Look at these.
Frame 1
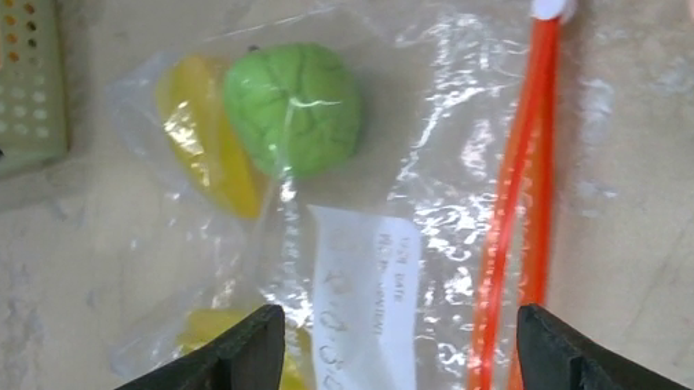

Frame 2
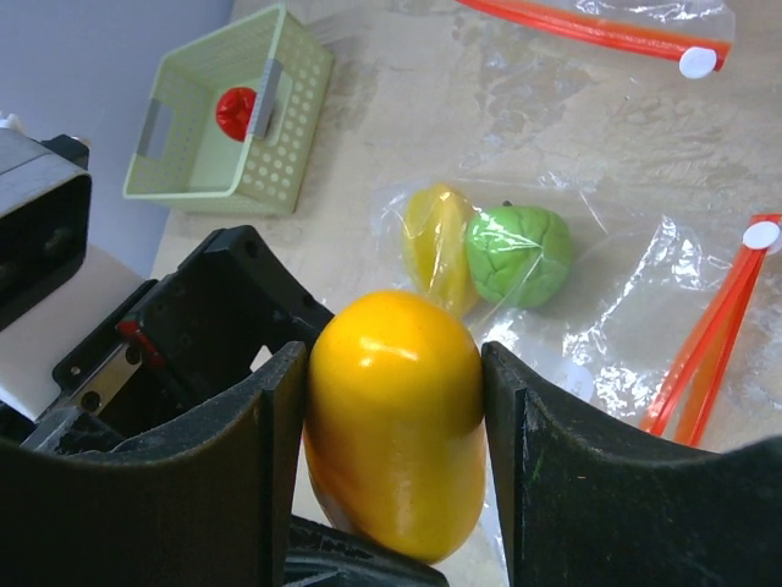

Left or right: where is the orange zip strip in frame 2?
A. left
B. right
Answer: B. right
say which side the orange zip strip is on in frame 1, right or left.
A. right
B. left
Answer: A. right
